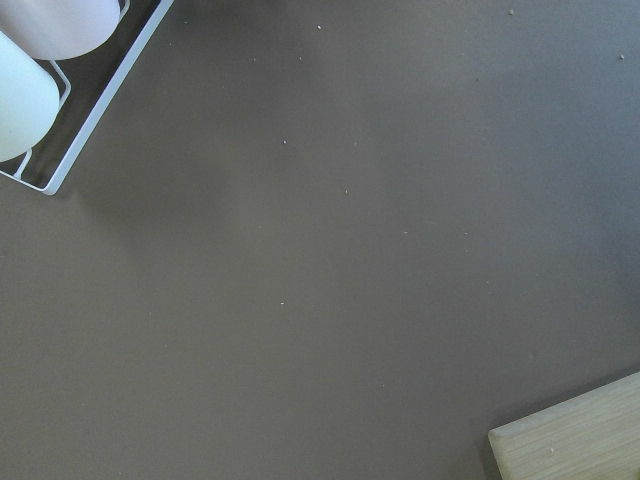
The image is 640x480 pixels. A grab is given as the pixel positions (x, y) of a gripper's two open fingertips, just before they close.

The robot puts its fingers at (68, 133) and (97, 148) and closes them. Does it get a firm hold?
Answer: Yes

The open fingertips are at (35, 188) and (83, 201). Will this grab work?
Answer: No

